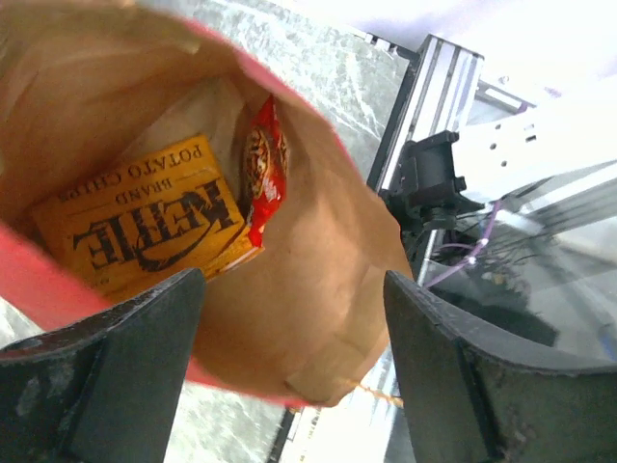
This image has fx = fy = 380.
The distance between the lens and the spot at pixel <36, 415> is 0.06 m.
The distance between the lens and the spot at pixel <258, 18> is 0.54 m.
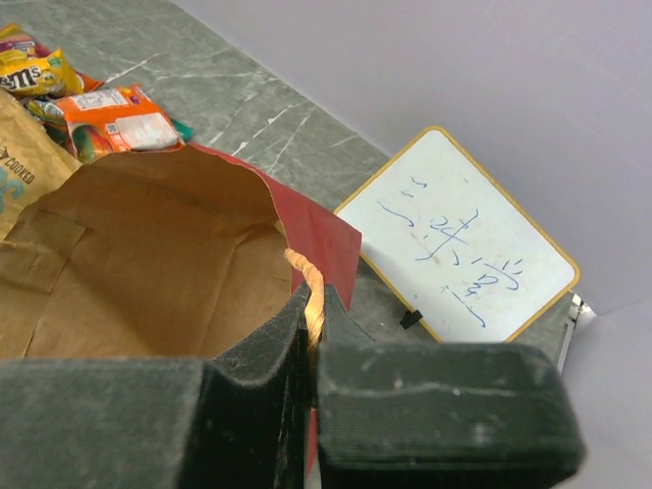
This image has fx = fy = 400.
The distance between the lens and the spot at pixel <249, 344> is 0.09 m.
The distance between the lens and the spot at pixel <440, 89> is 0.59 m.
